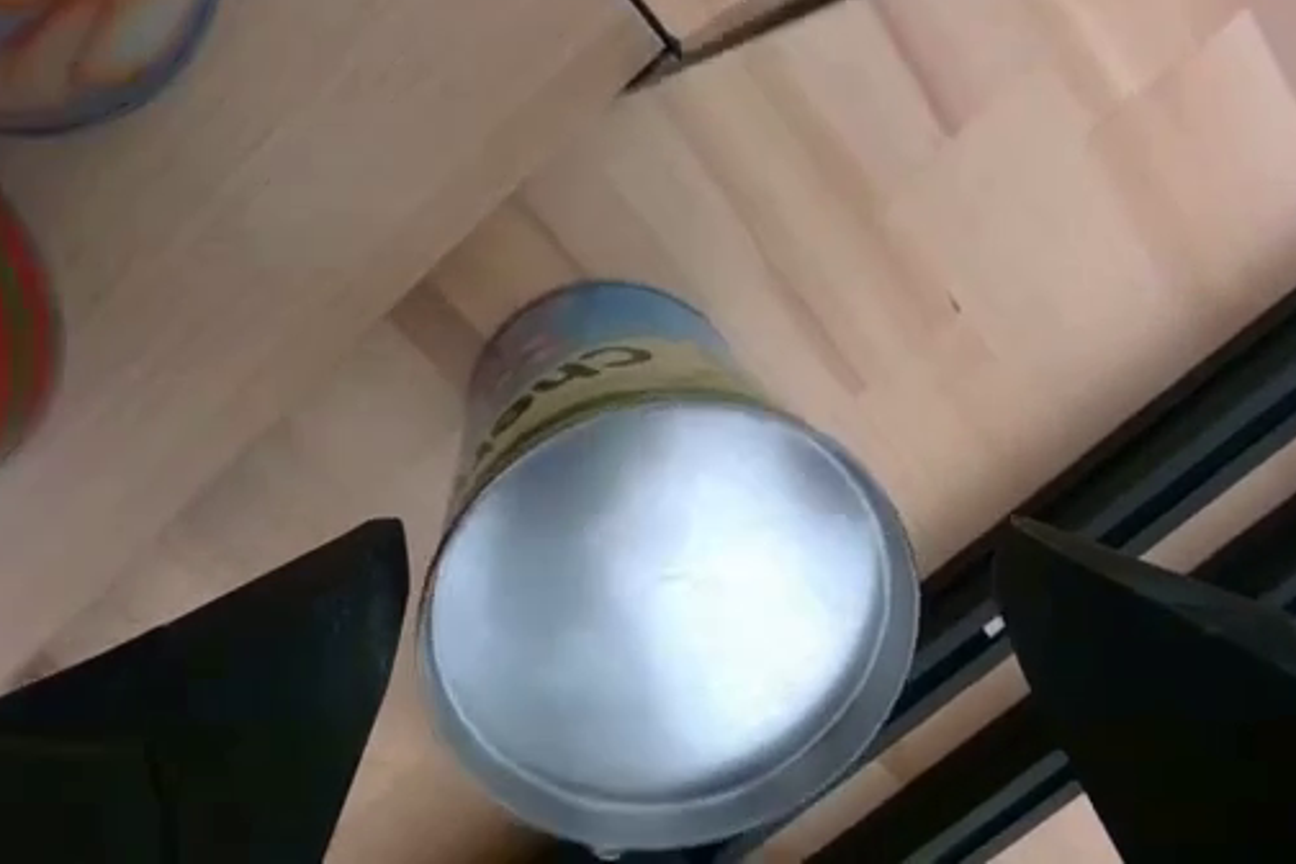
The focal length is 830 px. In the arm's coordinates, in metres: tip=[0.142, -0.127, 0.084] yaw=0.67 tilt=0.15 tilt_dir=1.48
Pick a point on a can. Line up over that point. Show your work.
Can: pixel (672, 592)
Where the gripper would land: (715, 546)
Offset right in the image ≈ -0.006 m
Offset up in the image ≈ -0.006 m
Image right, in the arm's axes = (cos(yaw), sin(yaw)) = (cos(0.67), sin(0.67)) = (0.784, 0.621)
Image up, in the arm's axes = (-sin(yaw), cos(yaw)) = (-0.621, 0.784)
Move = offset right × image right + offset up × image up = -0.006 × (0.784, 0.621) + (-0.006) × (-0.621, 0.784) = (-0.001, -0.008) m
New position = tip + move = (0.142, -0.127) + (-0.001, -0.008) = (0.141, -0.135) m
Distance to move = √((-0.001)² + (-0.008)²) = 0.008 m
Lined up to begin with (within 0.02 m)? 0.008 < 0.02, so yes
